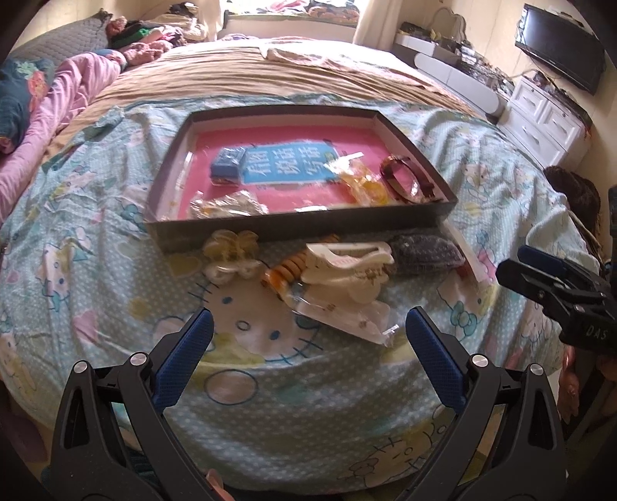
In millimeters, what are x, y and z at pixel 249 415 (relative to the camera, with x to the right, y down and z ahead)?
(-38, 111, 124)

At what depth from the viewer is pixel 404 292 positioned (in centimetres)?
18.6

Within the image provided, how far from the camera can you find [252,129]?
31.8 cm

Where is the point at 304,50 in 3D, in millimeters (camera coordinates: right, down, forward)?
(-18, -897, 817)

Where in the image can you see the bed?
(96,239)

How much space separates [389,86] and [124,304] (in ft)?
2.616

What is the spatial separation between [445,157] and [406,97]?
0.346 m

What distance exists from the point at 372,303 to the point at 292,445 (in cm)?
12.1

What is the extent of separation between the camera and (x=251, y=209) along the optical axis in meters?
0.196

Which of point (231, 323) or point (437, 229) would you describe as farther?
point (437, 229)

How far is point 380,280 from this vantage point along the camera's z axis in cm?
17.1

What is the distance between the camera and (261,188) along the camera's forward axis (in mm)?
239

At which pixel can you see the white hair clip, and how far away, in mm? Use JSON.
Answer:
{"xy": [343, 270], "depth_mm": 151}

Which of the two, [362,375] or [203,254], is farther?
[203,254]

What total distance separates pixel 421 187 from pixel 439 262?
0.260 ft

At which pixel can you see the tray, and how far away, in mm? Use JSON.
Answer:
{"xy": [309, 227], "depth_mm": 196}

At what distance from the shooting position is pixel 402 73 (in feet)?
2.423

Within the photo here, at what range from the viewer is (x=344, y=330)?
151mm

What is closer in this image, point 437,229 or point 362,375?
point 362,375

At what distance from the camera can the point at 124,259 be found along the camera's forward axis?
0.169 m
